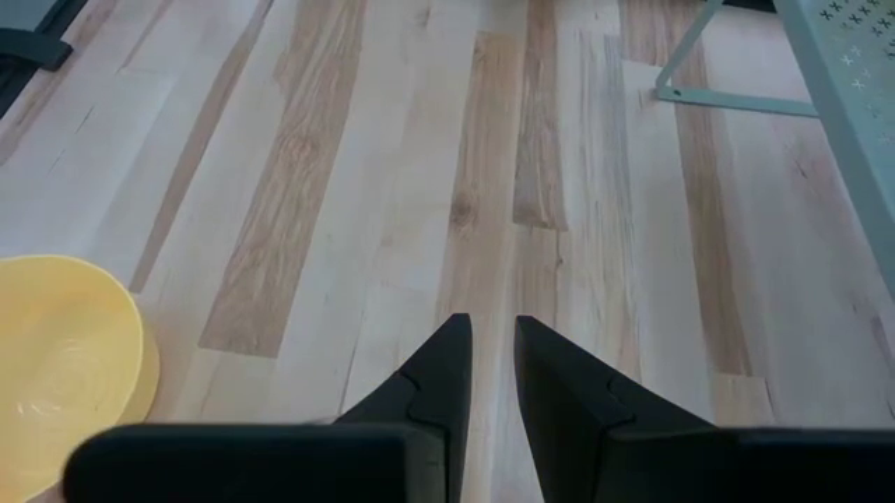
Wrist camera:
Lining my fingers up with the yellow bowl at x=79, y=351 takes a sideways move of 224 mm to the left.
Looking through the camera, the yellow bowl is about 255 mm away.
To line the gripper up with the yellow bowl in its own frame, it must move 85 mm down.
